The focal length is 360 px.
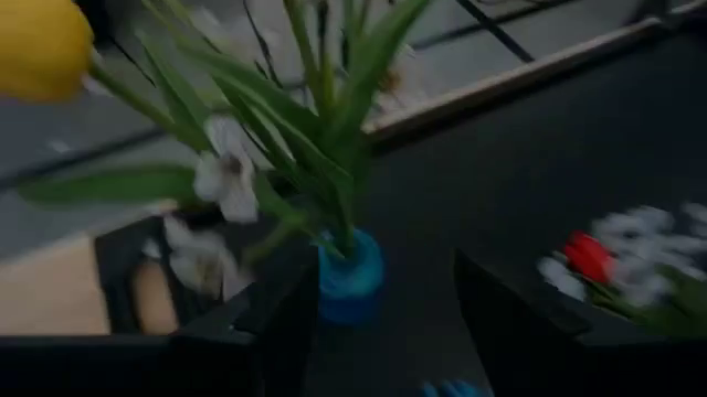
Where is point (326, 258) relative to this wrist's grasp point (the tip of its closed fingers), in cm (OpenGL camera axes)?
(-3.3, -2.5, -16.7)

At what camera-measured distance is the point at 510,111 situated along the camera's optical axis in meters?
0.49

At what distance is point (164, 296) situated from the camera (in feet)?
1.11

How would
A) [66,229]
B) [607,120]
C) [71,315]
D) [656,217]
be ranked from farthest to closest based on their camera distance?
[66,229]
[607,120]
[656,217]
[71,315]

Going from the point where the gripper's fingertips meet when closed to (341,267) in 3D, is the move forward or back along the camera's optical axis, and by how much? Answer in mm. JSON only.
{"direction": "forward", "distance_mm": 162}

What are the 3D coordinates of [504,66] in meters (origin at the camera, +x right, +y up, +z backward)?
(0.776, 0.706, -1.857)

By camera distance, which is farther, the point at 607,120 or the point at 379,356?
the point at 607,120

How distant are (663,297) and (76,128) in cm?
199.0

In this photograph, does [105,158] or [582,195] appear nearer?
[582,195]

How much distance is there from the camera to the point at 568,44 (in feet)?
6.40

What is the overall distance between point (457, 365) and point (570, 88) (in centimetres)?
42.6

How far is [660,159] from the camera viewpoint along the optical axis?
0.45 metres

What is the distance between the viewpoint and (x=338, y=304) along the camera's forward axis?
0.947 ft

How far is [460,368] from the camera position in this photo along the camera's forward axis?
1.051 feet

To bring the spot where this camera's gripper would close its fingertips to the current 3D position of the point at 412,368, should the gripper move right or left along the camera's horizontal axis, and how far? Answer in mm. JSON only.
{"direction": "right", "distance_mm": 41}

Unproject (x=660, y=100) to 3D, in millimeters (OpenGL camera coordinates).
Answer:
(434, 144, -504)

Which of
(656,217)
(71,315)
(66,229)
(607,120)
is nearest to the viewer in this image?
(71,315)

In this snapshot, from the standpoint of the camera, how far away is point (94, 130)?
1.55 metres

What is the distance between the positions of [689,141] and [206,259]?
0.61 m

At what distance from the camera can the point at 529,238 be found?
0.39 metres

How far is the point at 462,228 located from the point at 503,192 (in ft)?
0.24

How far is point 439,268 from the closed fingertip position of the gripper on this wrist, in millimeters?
275

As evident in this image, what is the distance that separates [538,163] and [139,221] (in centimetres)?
46.1

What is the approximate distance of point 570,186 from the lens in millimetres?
426

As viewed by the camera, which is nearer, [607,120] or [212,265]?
[212,265]

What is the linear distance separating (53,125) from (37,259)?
5.358 ft

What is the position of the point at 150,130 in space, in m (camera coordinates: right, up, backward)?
(-0.897, 0.311, -1.554)
